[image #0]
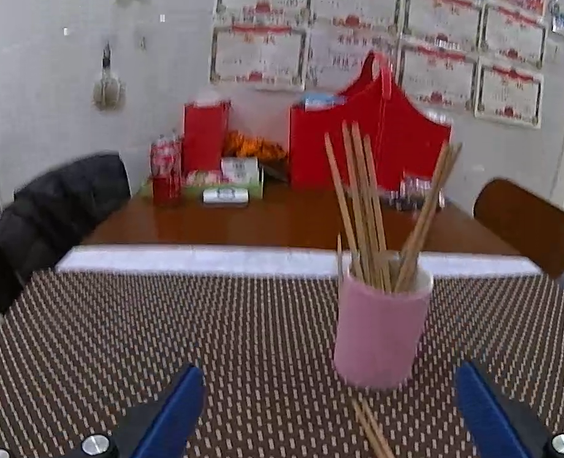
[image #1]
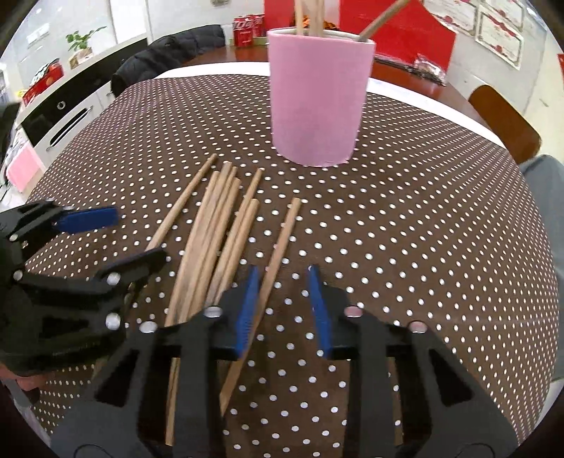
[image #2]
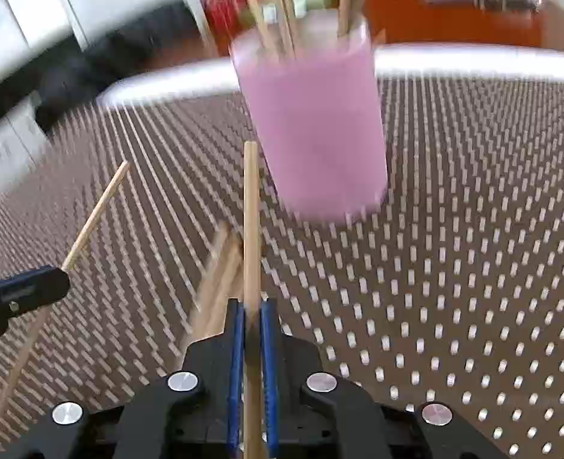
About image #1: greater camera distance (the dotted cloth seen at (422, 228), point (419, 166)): point (419, 166)
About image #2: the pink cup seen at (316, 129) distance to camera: 19.1 cm
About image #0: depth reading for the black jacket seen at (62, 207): 66.1 cm
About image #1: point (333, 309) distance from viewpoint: 8.2 cm
